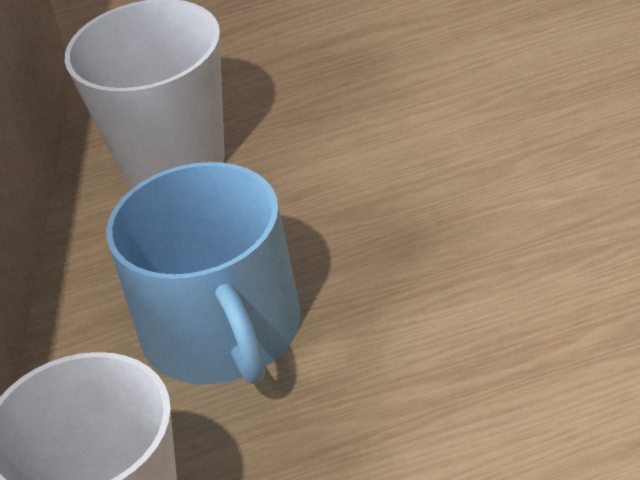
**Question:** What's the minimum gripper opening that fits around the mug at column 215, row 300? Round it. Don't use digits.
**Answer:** nine centimetres

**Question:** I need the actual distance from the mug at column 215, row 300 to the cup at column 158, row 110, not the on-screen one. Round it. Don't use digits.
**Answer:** fifteen centimetres

